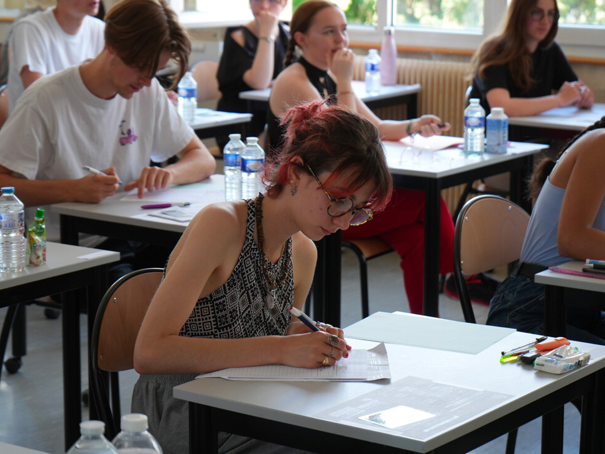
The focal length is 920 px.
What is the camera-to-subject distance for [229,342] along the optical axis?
1.57 m

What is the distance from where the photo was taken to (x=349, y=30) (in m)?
5.90

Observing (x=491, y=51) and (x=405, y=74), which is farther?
(x=405, y=74)

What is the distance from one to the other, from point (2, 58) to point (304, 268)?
11.5 ft

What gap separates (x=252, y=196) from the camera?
3.01 m

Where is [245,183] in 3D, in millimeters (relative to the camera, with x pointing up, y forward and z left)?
(141, 2972, 182)

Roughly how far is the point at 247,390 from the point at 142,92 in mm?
1844

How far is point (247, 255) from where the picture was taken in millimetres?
1692

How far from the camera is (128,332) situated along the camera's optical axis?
1786 millimetres

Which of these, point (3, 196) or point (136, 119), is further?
point (136, 119)

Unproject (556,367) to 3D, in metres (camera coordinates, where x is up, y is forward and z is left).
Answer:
(-0.24, 1.54, -0.43)

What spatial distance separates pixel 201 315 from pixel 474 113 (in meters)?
2.22

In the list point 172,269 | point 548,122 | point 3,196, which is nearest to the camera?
point 172,269

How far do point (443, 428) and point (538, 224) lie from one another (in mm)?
1236

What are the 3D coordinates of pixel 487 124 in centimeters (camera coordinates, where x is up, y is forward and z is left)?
(40, 360, -73)

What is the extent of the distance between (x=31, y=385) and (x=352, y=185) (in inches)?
79.2

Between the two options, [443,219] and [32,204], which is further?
[443,219]

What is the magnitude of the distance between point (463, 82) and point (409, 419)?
4.17m

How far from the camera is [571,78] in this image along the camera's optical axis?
4630 millimetres

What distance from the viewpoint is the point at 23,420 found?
2.91 metres

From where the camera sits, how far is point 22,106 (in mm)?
2804

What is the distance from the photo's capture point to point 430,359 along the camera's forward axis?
164 centimetres

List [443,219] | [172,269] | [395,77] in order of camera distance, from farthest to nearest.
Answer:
[395,77]
[443,219]
[172,269]
